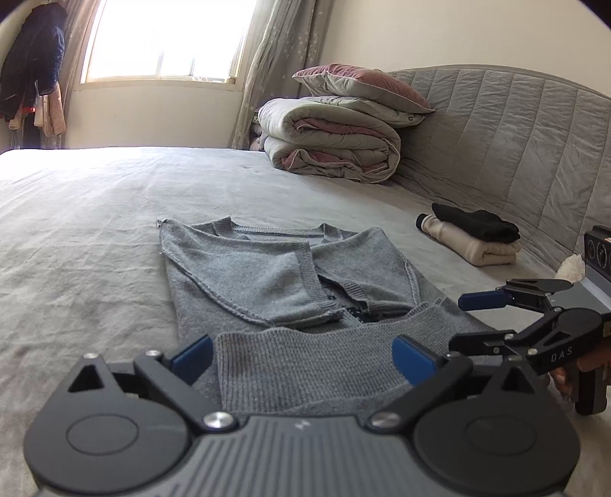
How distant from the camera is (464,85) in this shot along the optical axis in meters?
0.83

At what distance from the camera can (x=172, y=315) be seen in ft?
0.70

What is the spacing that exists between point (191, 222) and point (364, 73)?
86.0cm

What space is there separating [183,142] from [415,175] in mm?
1833

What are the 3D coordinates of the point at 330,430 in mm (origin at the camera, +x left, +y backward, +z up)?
(-6, -56, -36)

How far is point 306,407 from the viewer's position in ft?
0.49

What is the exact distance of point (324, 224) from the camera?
17.57 inches

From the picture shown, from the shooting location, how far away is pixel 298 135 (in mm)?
884

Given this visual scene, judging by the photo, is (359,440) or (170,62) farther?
(170,62)

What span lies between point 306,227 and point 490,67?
106.2cm

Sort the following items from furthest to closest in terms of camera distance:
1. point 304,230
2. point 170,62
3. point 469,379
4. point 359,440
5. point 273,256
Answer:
point 170,62 > point 304,230 > point 273,256 > point 469,379 > point 359,440

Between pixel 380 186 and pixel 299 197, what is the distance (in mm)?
491

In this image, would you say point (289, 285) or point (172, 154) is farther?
point (172, 154)

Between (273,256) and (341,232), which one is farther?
(341,232)

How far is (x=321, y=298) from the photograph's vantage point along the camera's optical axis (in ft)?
0.85

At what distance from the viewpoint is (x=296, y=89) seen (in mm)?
2081

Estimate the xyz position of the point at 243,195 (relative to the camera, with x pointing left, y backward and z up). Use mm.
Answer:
(119, -565, 148)

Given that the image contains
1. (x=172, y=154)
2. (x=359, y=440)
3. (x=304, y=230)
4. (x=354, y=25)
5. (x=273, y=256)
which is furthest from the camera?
(x=354, y=25)

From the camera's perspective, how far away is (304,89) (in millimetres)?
2082

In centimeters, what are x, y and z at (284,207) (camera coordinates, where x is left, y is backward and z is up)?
(3.3, -53.4, 11.5)

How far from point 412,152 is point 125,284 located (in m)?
1.15

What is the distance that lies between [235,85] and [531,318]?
8.026 ft

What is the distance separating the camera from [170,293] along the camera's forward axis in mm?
237
